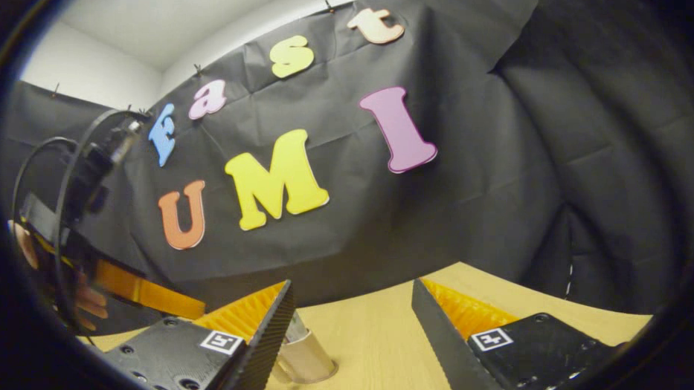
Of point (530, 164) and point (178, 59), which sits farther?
point (178, 59)

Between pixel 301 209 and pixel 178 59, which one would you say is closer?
pixel 301 209

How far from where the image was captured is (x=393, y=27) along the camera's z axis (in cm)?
73.7

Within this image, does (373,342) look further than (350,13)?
No

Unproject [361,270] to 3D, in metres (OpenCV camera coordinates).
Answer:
(0.042, 0.266, 0.700)

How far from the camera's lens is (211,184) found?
0.863 meters

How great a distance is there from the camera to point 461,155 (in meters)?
0.616

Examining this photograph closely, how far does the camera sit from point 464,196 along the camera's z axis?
613mm

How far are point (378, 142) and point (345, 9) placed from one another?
0.908 meters

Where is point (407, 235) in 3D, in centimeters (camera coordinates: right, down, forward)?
(17.3, 13.7, 66.7)

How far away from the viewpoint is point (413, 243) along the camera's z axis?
0.665 meters

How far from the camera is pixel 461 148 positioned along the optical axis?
2.022 feet

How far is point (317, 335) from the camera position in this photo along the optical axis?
0.464m

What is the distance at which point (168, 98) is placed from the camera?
104.0 cm

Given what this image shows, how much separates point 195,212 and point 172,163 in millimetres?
351

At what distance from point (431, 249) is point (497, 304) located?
328mm

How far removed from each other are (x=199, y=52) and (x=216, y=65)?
966mm

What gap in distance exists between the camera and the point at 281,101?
2.819 ft

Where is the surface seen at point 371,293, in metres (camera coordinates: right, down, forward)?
(0.072, 0.346, 0.671)

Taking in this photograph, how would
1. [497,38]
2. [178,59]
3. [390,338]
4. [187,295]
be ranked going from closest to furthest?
[390,338] < [497,38] < [187,295] < [178,59]

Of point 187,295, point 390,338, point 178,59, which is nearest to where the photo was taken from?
point 390,338

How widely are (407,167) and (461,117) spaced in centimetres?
24.3

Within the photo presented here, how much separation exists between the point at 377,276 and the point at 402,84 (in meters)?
0.704
